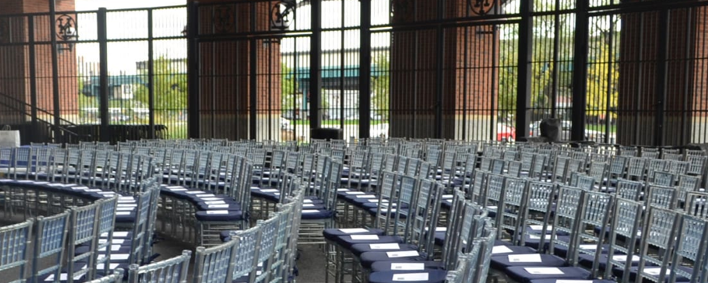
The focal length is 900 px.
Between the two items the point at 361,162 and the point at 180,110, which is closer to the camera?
the point at 361,162

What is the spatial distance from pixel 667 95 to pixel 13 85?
1530cm

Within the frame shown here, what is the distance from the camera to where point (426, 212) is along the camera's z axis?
6657 mm

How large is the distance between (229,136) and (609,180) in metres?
13.2

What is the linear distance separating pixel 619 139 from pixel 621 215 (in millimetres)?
11346

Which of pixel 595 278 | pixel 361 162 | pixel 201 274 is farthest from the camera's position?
pixel 361 162

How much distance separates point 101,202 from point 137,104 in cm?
1741

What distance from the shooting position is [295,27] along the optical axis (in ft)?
66.0

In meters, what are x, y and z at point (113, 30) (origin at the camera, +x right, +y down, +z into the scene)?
(-5.58, -2.58, 20.54)

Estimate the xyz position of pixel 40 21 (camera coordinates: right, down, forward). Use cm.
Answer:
(-830, -319, 2335)

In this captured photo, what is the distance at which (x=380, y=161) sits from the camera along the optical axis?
11171 mm

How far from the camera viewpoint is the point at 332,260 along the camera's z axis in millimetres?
8651

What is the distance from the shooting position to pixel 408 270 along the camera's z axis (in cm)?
591

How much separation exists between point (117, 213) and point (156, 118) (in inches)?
566

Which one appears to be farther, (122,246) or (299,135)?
(299,135)

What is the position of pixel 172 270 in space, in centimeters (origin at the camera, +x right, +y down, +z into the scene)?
(-75, 53, 368)

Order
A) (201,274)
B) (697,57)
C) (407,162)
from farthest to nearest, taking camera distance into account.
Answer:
(697,57) > (407,162) > (201,274)

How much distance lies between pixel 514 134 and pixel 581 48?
256 centimetres

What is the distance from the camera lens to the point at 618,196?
20.5 feet

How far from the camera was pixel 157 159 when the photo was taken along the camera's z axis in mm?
11984

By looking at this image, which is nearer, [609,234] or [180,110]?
[609,234]

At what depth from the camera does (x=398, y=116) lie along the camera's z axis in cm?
1997

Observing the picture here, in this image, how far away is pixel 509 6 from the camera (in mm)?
21273
